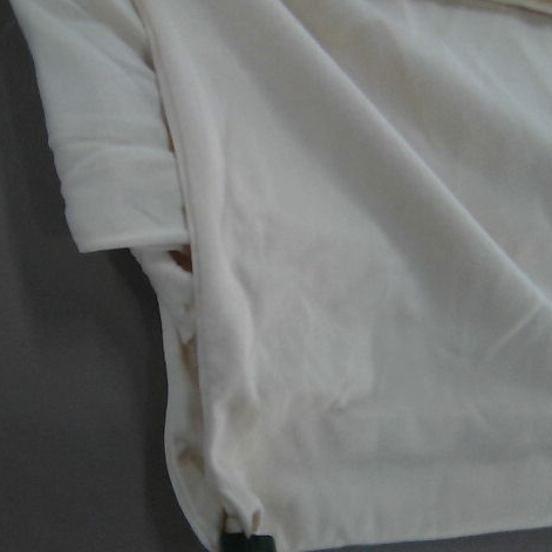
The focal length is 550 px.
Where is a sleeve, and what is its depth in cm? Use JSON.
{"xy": [110, 144], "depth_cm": 17.4}
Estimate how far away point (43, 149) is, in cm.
17.9
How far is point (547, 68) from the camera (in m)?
0.241
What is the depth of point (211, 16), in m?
0.202
